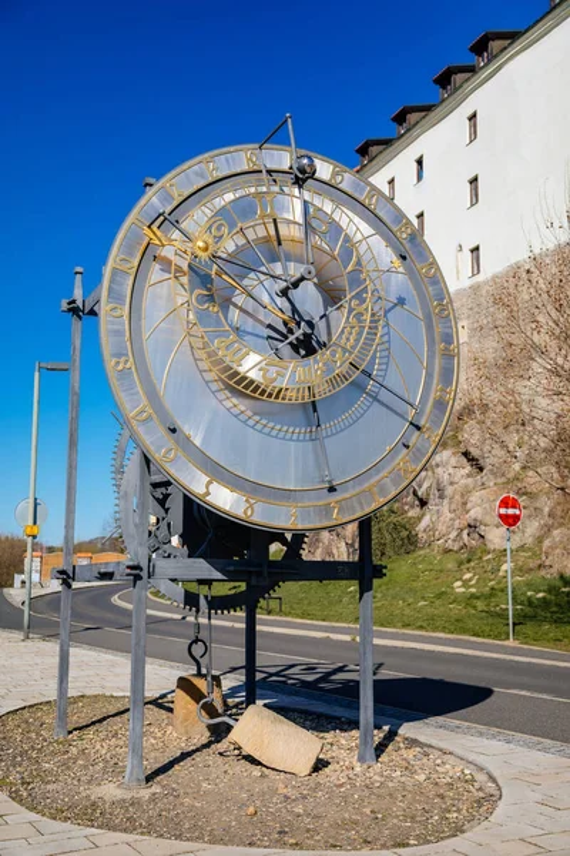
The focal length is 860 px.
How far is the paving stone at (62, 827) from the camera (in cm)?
578.1
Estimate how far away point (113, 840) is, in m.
5.527
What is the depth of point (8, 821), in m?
6.012
